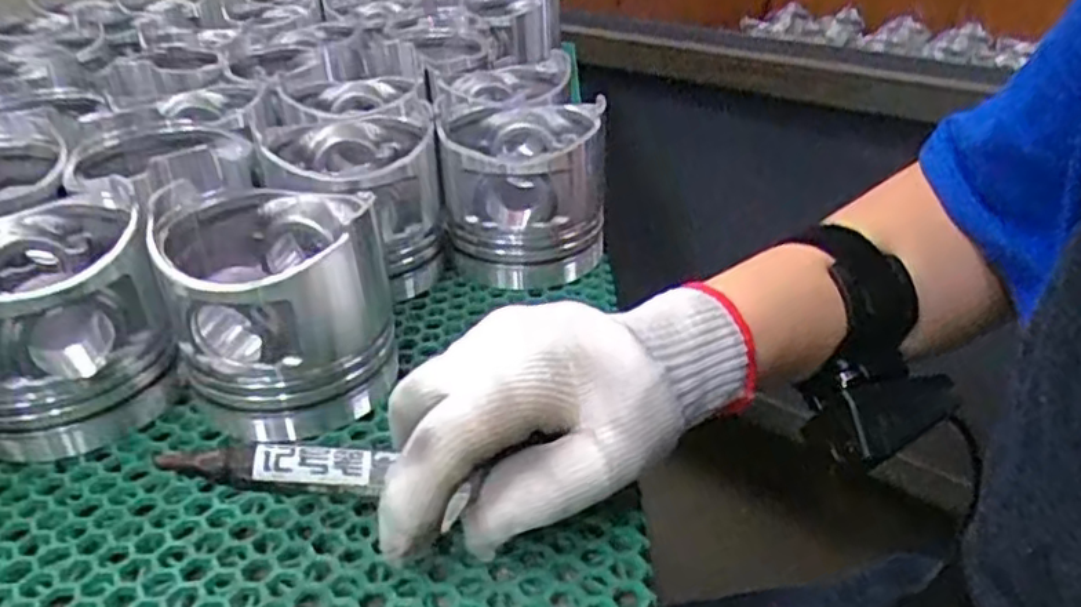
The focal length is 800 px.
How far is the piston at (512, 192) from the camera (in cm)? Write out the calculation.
Opposite edges: (521, 104), (521, 290)
Physical size ~ 10.5 cm
Apparent size = 290 - 104 = 186 px
Distance = focal length * physical size / apparent size = 800 * 10.5 / 186 = 45.2 cm
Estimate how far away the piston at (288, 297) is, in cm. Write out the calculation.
Opposite edges: (268, 187), (268, 441)
Physical size ~ 10.8 cm
Apparent size = 441 - 187 = 254 px
Distance = focal length * physical size / apparent size = 800 * 10.8 / 254 = 34.0 cm
